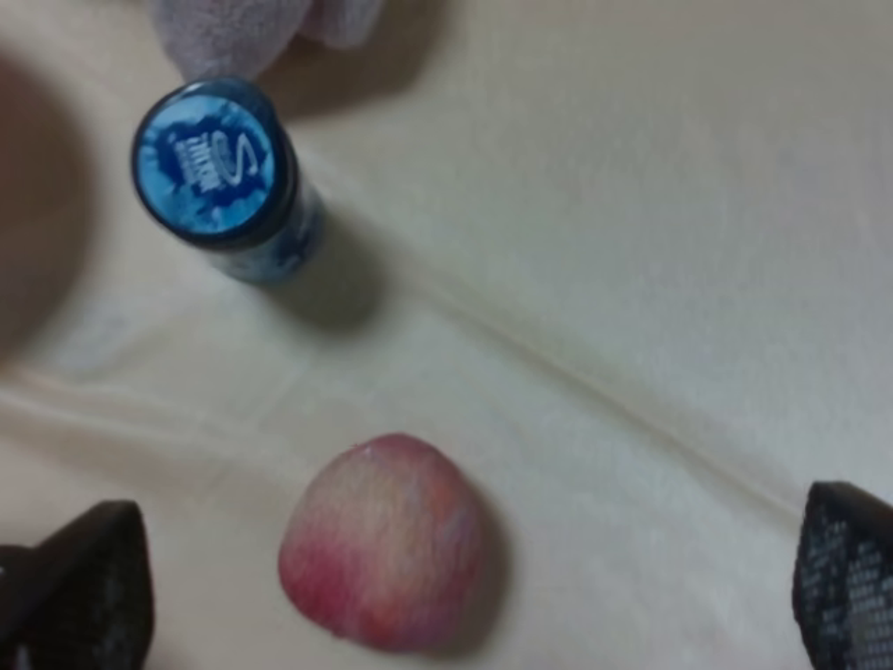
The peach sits 26.4 centimeters from the camera.
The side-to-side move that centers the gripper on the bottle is 7.1 centimeters left.
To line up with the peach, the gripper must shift left.
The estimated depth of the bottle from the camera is 25.2 centimeters.
